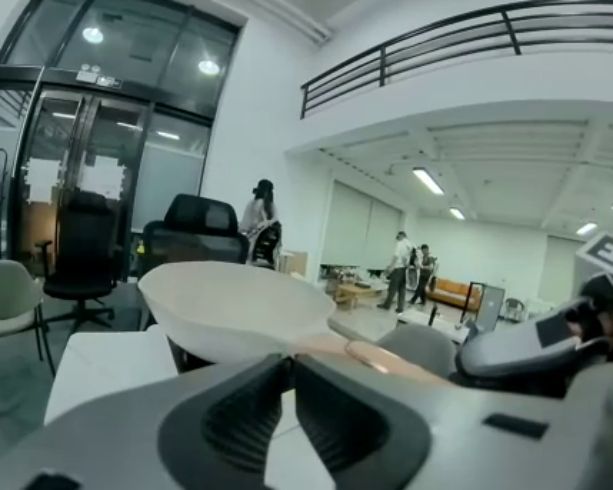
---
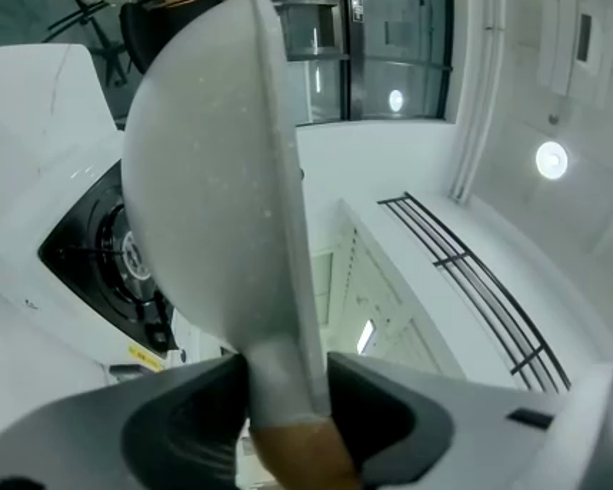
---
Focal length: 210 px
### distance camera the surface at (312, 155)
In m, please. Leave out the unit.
2.82

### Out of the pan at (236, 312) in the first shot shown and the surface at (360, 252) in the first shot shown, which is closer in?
pan at (236, 312) in the first shot shown

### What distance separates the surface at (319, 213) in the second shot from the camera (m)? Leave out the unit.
3.43

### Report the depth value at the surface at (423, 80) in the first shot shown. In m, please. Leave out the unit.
1.61

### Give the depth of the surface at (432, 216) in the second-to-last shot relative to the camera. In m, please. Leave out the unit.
5.85

